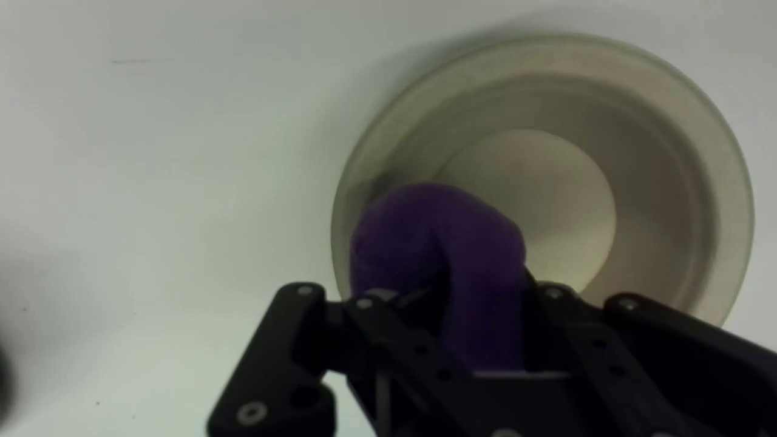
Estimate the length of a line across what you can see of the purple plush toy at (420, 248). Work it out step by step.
Physical size ≈ 6.3 cm
Edges: (364, 213), (520, 313)
Size in pixels = sqrt((520 - 364)^2 + (313 - 213)^2) = 185 px
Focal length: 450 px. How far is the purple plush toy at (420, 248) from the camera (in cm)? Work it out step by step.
Depth = focal length * physical size / size in pixels = 450 * 6.3 / 185 = 15.3 cm
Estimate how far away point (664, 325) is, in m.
0.110
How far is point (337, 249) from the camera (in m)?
0.182
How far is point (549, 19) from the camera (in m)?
0.183
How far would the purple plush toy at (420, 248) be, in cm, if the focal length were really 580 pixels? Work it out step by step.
Depth = focal length * physical size / size in pixels = 580 * 6.3 / 185 = 19.8 cm
